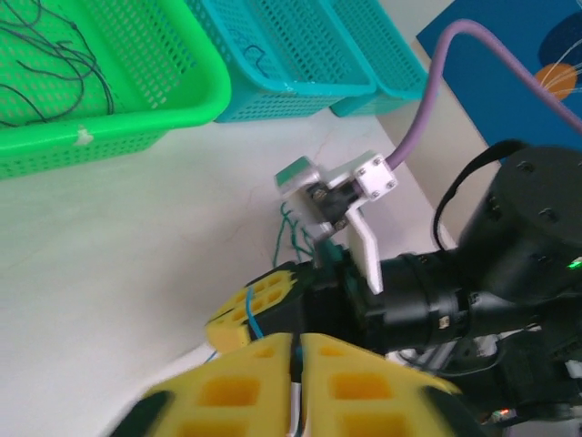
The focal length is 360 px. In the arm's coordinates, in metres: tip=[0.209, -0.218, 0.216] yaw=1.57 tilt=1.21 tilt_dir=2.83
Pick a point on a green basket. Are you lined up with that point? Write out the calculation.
Green basket: at (165, 73)
Going straight down, the gripper lands at: (97, 429)
Gap right in the picture: about -0.041 m (measured in the arm's xy plane; from this camera angle, the point appears right of the landing spot)
Gap up in the picture: about 0.278 m
Picture right, in the arm's axes = (cos(yaw), sin(yaw)) = (cos(1.57), sin(1.57)) = (0.001, 1.000)
Picture up, in the arm's axes = (-sin(yaw), cos(yaw)) = (-1.000, 0.001)
Move = gap right * picture right + gap up * picture up = -0.041 * (0.001, 1.000) + 0.278 * (-1.000, 0.001) = (-0.278, -0.041) m
New position = tip + move = (0.209, -0.218) + (-0.278, -0.041) = (-0.069, -0.259) m
Length of the move = sqrt((-0.278)^2 + (-0.041)^2) = 0.281 m
Lined up (within 0.02 m)? 0.281 >= 0.02, so no
